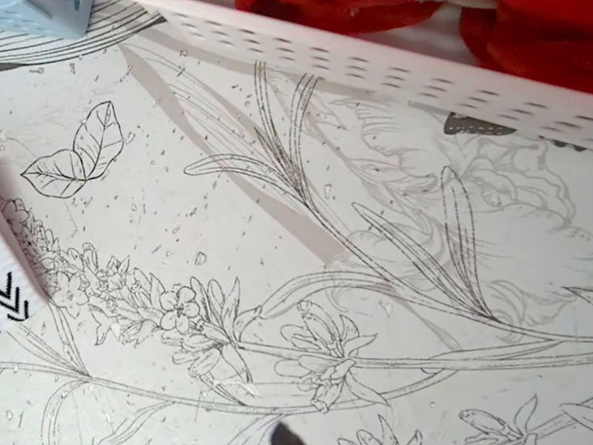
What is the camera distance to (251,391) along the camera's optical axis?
27.9cm

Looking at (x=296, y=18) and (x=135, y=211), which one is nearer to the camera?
(x=296, y=18)

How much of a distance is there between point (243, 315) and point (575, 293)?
137 mm

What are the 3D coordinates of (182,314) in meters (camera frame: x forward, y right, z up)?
(0.280, -0.059, -0.043)

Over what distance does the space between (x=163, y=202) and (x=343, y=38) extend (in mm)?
131

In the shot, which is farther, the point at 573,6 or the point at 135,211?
the point at 135,211

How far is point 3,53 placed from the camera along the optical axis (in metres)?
0.284

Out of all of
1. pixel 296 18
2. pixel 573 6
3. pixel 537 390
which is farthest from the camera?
pixel 537 390

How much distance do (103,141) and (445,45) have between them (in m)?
0.171

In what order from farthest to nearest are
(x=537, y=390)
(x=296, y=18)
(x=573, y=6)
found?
(x=537, y=390) > (x=296, y=18) > (x=573, y=6)

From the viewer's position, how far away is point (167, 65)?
281mm

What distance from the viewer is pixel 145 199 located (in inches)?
11.07

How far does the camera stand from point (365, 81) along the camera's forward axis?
0.248 metres

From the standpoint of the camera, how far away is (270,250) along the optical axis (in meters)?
0.279

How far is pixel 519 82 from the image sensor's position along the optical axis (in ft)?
0.626

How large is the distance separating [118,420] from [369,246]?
15.0cm

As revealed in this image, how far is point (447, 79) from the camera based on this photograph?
0.691 feet

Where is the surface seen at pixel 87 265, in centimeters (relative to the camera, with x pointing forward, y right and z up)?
(28.2, -11.2, -2.3)

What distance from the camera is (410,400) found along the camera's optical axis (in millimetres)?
277

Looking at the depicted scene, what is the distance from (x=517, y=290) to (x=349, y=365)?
0.076m

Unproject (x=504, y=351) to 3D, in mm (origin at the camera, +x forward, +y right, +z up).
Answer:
(276, 81, -49)

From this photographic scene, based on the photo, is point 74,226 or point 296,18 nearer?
point 296,18

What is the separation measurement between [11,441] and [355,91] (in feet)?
0.821
